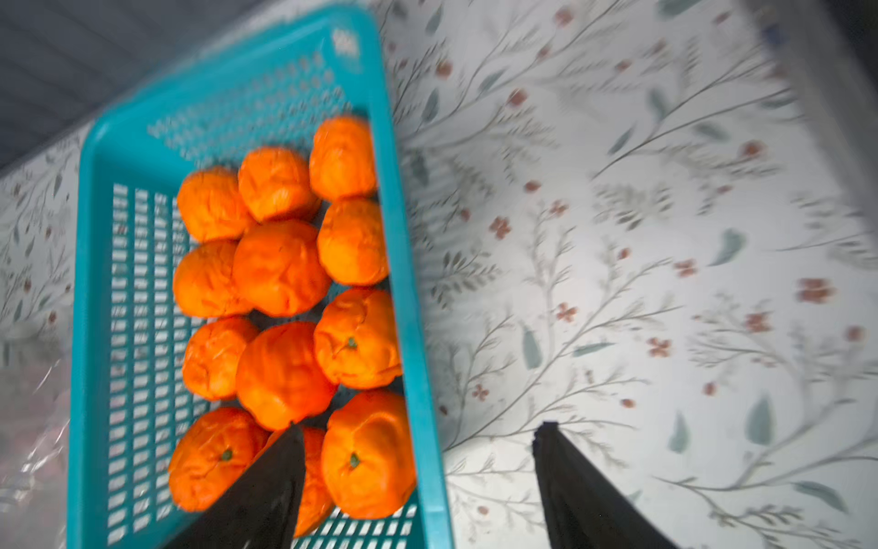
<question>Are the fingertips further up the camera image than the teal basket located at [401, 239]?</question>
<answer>No</answer>
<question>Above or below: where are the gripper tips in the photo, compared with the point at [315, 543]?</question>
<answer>Above</answer>
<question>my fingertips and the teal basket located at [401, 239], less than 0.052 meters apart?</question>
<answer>No</answer>
